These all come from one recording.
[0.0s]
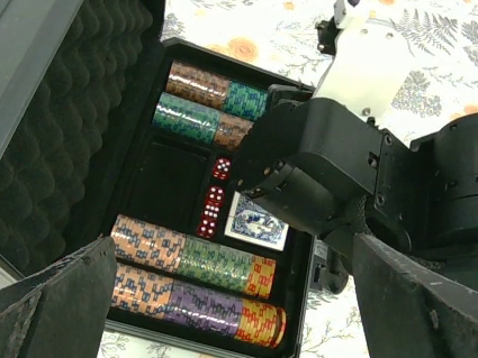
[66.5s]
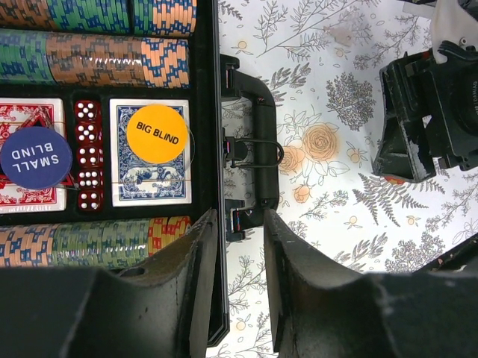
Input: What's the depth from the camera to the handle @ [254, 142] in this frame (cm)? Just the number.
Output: 27.2
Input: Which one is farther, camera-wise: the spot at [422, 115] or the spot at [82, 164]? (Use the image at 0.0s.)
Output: spot at [422, 115]
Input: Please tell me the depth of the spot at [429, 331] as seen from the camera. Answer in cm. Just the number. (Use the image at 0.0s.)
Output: 8.8
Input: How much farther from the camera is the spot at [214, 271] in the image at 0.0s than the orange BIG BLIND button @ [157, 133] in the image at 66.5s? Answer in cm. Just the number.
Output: 18.2
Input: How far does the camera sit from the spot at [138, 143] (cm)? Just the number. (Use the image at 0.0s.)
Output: 45.5
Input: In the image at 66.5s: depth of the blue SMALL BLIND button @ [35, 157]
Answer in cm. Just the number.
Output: 21.6
